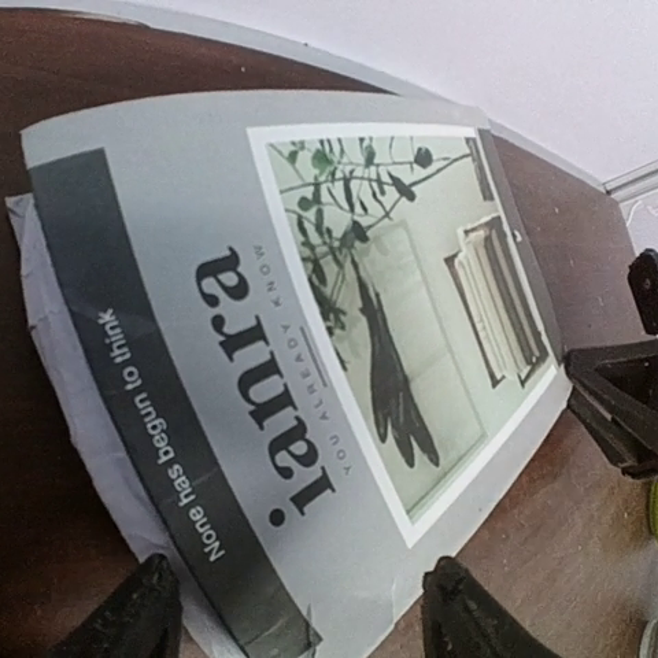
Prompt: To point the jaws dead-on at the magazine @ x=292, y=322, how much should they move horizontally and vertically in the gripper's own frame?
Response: left: 0.3 cm and up: 4.1 cm

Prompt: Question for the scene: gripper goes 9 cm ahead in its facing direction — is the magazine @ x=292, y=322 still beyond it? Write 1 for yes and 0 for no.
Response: 0

